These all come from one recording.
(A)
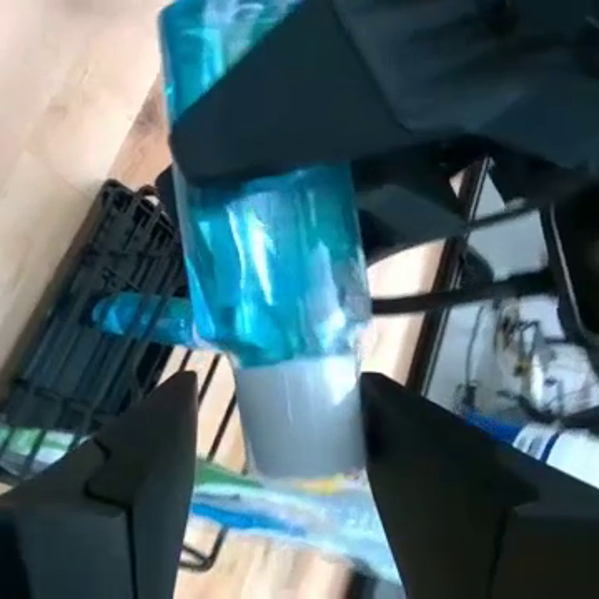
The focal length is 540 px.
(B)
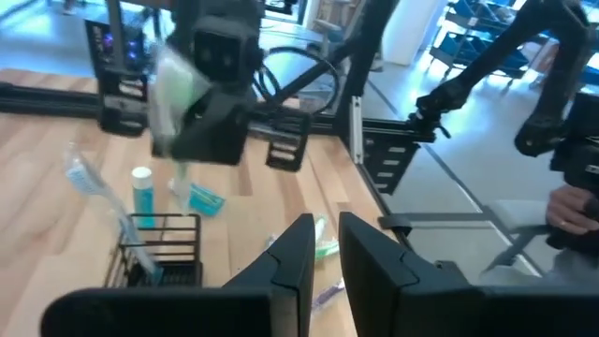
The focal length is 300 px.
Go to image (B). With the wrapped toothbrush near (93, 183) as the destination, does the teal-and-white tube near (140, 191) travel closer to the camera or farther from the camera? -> closer
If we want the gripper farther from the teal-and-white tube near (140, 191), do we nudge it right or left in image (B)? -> right
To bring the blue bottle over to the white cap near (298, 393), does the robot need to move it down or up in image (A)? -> down
